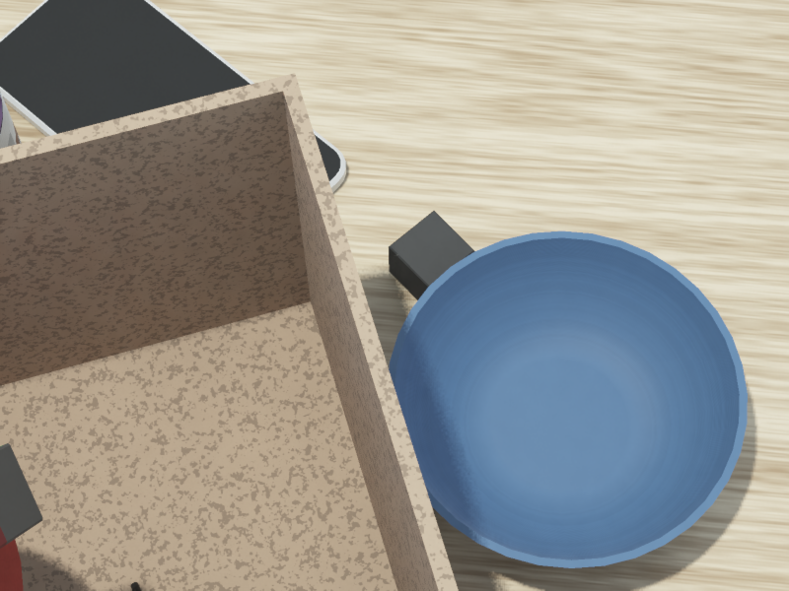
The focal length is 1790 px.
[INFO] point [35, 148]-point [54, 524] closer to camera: Point [35, 148].
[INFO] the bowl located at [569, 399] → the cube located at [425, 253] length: 81mm.
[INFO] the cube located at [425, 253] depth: 710mm.
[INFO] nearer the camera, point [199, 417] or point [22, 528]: Point [22, 528].
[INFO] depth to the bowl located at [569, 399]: 706mm.
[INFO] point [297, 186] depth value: 625mm.
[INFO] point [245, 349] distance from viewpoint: 717mm.
